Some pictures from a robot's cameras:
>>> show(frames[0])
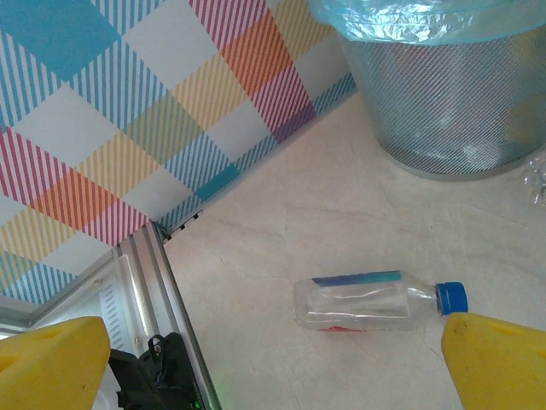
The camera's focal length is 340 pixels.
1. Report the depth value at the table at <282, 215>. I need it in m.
It's about 0.480 m away.
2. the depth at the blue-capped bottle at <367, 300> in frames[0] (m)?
Roughly 0.334 m.
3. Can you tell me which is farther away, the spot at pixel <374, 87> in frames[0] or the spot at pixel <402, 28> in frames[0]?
The spot at pixel <374, 87> in frames[0] is more distant.
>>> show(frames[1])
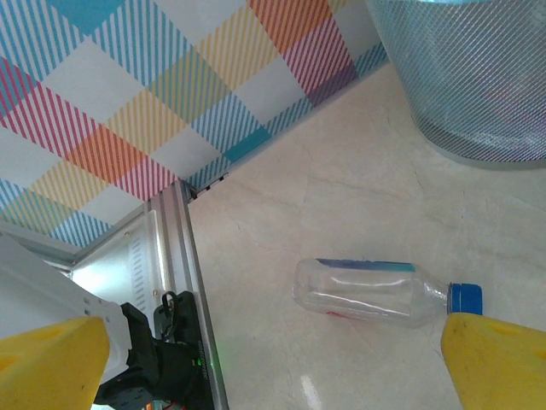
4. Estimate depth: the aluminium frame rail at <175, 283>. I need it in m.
It's about 0.499 m away.
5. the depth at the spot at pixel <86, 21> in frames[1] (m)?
I'd say 0.379 m.
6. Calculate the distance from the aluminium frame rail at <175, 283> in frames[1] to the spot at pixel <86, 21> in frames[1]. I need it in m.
0.353 m or so.
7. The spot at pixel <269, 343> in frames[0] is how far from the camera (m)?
The camera is 0.396 m from the spot at pixel <269, 343> in frames[0].
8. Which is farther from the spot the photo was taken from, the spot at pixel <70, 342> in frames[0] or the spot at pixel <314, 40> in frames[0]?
I'd go with the spot at pixel <314, 40> in frames[0].
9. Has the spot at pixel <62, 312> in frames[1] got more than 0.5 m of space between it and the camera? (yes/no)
No.
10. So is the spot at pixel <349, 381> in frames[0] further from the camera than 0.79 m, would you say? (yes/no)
No.
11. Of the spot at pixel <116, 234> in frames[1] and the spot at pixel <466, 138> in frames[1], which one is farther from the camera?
It's the spot at pixel <116, 234> in frames[1].
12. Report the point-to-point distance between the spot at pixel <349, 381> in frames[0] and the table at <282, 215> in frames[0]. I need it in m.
About 0.226 m.
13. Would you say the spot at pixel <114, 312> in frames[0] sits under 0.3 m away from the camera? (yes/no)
No.
